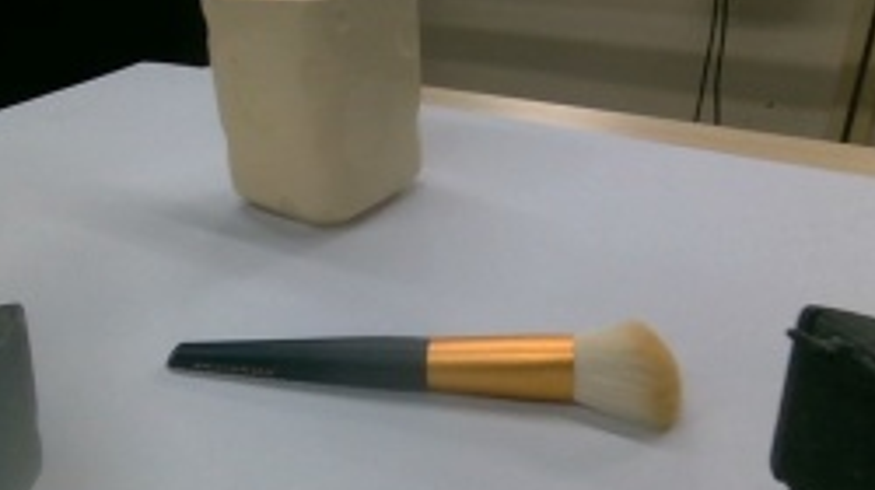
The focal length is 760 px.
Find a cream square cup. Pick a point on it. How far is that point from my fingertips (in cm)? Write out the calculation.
Where the fingertips would meet: at (394, 323), depth ≈ 11.2 cm
Cream square cup: at (313, 43), depth ≈ 31.8 cm
Ahead = object depth − fingertip depth = 31.8 − 11.2 = 20.6 cm
Right of the fingertips ≈ -1.8 cm
Down from the fingertips ≈ -10.5 cm
Total distance = √(ahead² + right² + down²) = √(20.6² + (-1.8)² + (-10.5)²) = 23.2 cm
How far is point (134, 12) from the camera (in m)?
1.06
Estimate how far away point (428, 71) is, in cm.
171.7
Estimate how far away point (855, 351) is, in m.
0.07
